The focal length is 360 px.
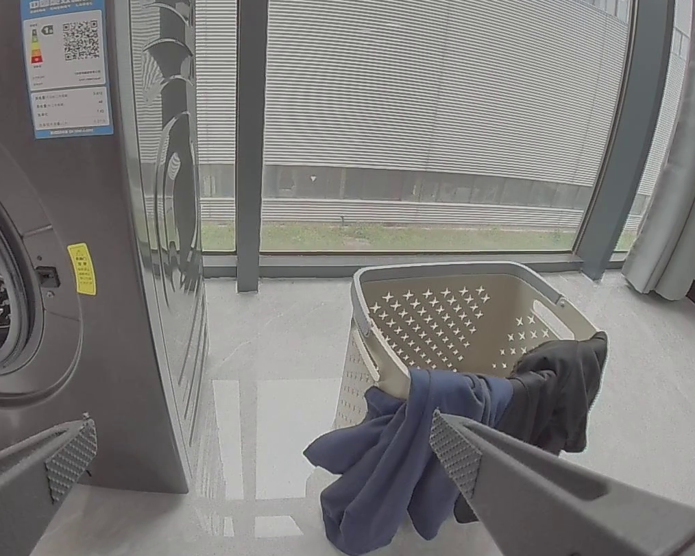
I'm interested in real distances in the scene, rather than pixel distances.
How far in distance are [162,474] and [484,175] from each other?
1.312m

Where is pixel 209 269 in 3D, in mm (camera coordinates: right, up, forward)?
(-444, 23, 1095)

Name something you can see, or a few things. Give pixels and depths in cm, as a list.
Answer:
- beige laundry basket [454,282]: 67.8 cm
- grey washing machine [8,171]: 19.9 cm
- blue garment [388,460]: 42.6 cm
- black garment [557,385]: 48.2 cm

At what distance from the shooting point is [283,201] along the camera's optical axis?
3.686ft

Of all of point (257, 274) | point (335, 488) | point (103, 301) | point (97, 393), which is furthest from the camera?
point (257, 274)

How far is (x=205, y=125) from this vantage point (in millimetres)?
889

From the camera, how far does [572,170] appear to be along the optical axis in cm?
138.0

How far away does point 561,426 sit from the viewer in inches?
19.14

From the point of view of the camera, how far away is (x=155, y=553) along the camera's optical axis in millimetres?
439

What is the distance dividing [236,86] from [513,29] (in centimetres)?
93.9

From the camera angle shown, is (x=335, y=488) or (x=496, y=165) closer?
(x=335, y=488)

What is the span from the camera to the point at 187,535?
483mm

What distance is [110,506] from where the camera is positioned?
0.473m

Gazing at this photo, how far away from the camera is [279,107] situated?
0.957 m

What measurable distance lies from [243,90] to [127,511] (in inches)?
36.53

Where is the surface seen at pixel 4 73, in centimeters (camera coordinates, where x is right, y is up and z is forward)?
(-24.5, 15.2, 15.5)

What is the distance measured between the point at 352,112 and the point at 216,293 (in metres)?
0.700

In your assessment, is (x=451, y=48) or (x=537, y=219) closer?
(x=451, y=48)
